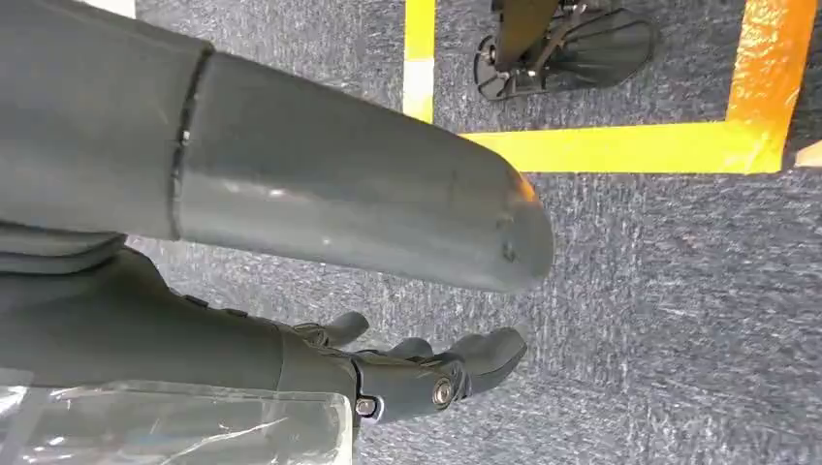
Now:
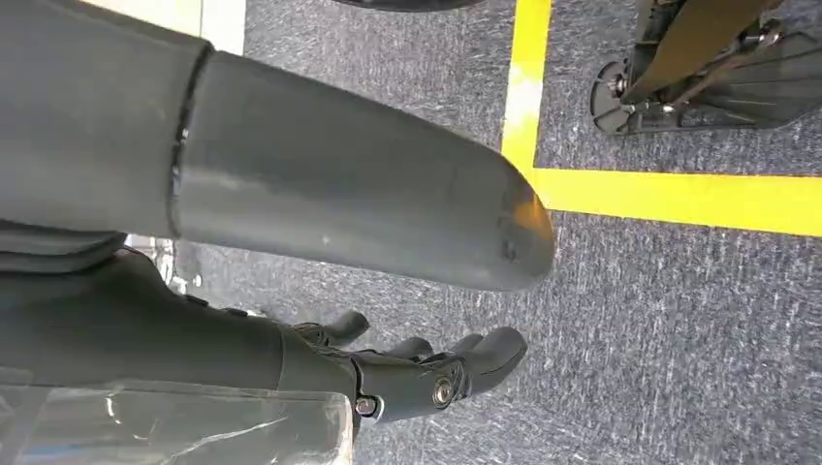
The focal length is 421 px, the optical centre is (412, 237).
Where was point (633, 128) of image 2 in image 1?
[509, 92]
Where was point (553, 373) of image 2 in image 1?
[463, 317]
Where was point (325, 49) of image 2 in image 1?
[226, 32]
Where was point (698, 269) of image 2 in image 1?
[568, 209]
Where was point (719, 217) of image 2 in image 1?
[581, 164]
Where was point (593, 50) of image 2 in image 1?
[474, 26]
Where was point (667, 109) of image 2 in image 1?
[531, 74]
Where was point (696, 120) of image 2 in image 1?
[557, 84]
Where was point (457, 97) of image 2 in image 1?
[359, 74]
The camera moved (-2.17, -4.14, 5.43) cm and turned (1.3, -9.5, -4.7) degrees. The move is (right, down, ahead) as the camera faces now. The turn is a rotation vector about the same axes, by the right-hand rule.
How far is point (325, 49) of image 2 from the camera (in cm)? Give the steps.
Match in image 1: (226, 32)
Lens distortion: small
Without the rotation = (226, 32) rotated by (-1.3, 9.5, 4.7) degrees = (321, 43)
Disparity in y = 43 - 49 = -6 px, too small to triangulate
Depth by eye ≈ 98.6 cm
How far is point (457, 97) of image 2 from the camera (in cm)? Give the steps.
Match in image 1: (359, 74)
Lens distortion: small
Without the rotation = (359, 74) rotated by (-1.3, 9.5, 4.7) degrees = (442, 85)
Disparity in x = 442 - 457 = -15 px
Pixels from centre = 442 - 412 = 30 px
Depth = (focal length * move right - pixels from centre * move ahead) / disparity = (421 * (-2.17) - 30 * 5.43) / (-15) = (-913.57 - 162.9) / (-15) = -1076.47 / (-15) = 71.8 cm
